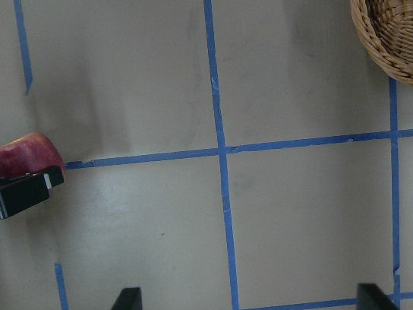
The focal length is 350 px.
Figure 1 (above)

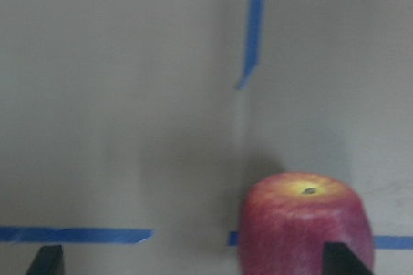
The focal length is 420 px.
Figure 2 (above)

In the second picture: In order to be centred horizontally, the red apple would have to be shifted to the left.
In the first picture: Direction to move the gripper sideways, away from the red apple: right.
